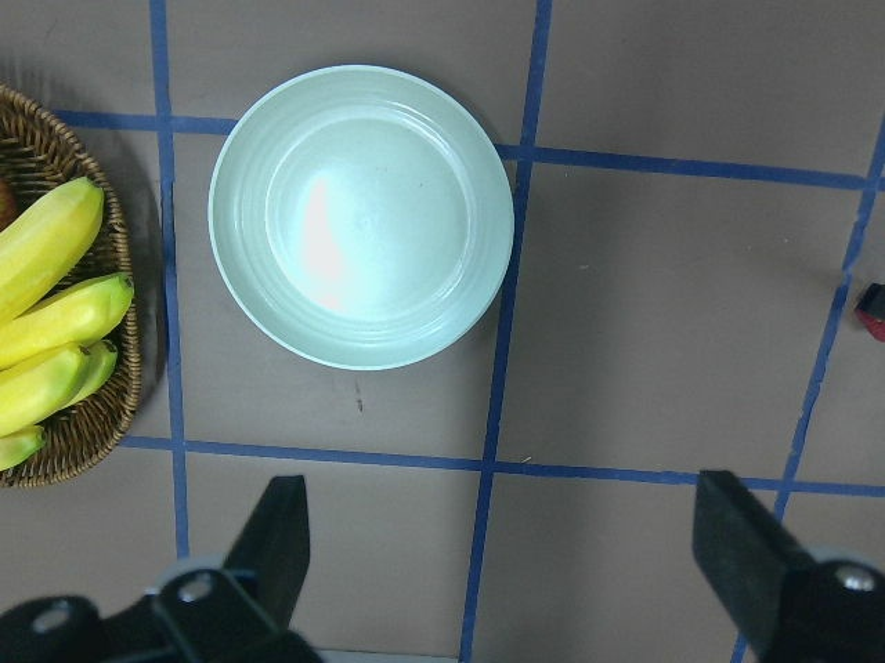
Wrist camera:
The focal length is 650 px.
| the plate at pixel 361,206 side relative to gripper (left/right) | Left |
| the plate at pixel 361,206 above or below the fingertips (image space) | Above |
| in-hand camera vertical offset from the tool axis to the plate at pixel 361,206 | Up 6 cm |
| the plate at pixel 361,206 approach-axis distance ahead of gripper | 30 cm |
